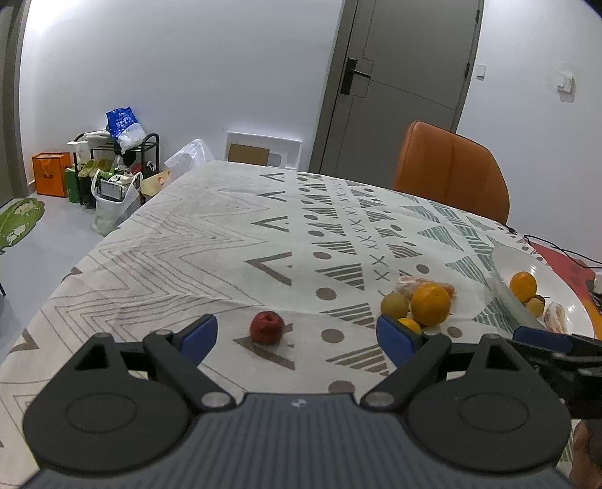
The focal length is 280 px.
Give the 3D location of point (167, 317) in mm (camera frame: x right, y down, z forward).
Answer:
(-97, 49, 189)

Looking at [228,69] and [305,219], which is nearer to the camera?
[305,219]

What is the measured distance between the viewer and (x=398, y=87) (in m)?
1.41

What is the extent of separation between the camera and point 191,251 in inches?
10.08

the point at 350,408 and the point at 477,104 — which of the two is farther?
the point at 477,104

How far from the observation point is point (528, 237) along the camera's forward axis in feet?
1.88

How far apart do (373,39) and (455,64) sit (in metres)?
0.56

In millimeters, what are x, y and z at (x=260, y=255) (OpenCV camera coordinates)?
(-36, 5, 268)

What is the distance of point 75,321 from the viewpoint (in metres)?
0.16

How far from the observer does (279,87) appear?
1435 millimetres

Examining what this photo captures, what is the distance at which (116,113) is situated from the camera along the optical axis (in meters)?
1.29

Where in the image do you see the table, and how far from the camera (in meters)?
[211,240], 0.276 meters

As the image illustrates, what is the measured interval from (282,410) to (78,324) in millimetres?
192

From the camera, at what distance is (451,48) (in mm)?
1222

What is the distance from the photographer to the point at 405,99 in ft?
4.74

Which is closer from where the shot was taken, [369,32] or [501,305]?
[501,305]

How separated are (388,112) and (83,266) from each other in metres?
1.73

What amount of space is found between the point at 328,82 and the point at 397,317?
158.5 centimetres
